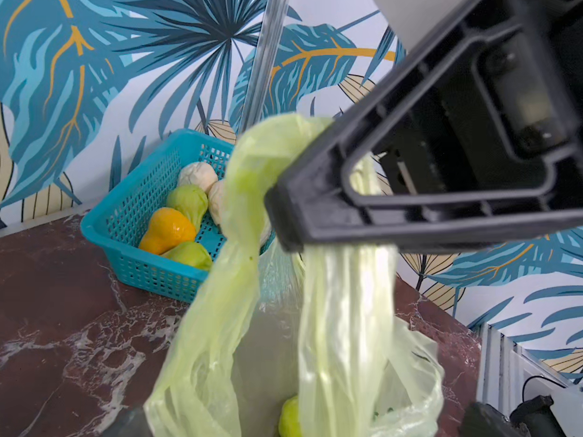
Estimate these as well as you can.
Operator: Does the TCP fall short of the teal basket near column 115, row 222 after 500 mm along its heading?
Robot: no
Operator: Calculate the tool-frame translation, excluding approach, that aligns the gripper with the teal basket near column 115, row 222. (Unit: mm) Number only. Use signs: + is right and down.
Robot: -267, 98
